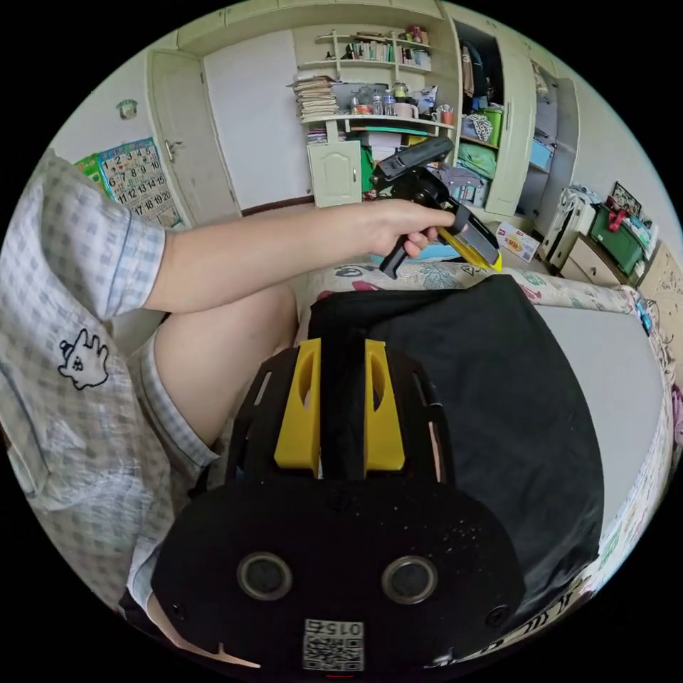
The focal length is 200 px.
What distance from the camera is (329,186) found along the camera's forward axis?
2043mm
